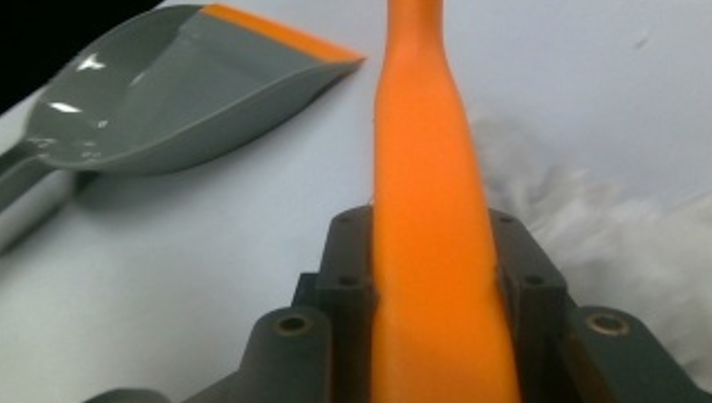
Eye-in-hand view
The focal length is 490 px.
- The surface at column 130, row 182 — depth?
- In this image, the depth of the surface at column 130, row 182 is roughly 265 millimeters.
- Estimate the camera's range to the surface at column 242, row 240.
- The surface at column 242, row 240 has a depth from the camera of 204 millimeters.
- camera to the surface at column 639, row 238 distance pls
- The distance between the lens and the surface at column 639, row 238 is 137 millimeters.
